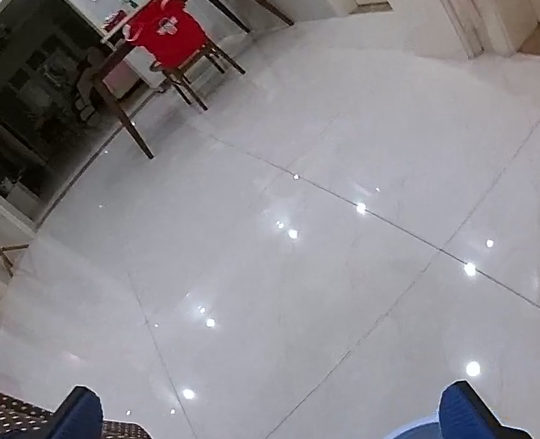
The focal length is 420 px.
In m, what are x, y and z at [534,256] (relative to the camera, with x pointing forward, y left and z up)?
(0.804, -0.582, -0.066)

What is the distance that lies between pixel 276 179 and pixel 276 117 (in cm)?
50.3

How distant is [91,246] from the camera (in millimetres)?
2607

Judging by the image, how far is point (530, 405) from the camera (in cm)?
61.7

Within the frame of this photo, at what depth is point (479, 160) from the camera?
1084 millimetres

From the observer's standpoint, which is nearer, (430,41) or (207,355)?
(207,355)

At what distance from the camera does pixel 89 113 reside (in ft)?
16.050

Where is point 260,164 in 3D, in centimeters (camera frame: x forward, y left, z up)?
(183.7, 4.1, 24.2)

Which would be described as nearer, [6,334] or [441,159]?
[441,159]

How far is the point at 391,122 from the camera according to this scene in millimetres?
1444

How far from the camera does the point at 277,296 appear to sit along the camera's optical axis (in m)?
1.237

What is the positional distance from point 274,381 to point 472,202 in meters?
0.693

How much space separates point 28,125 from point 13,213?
120.3 cm

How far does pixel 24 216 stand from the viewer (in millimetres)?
4313

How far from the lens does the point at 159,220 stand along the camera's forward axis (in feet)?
6.967

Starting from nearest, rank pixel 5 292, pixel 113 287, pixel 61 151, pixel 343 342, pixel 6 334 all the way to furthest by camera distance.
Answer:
pixel 343 342 → pixel 113 287 → pixel 6 334 → pixel 5 292 → pixel 61 151

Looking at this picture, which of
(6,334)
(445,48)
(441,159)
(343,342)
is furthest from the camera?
(6,334)

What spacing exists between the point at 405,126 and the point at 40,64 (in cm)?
465.8

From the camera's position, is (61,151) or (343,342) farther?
(61,151)

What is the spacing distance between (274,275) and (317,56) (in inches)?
59.00

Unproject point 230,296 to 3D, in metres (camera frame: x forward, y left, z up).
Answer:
(1.368, 0.130, -0.251)

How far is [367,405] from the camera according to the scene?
835 mm

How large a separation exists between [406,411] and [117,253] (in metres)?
1.846
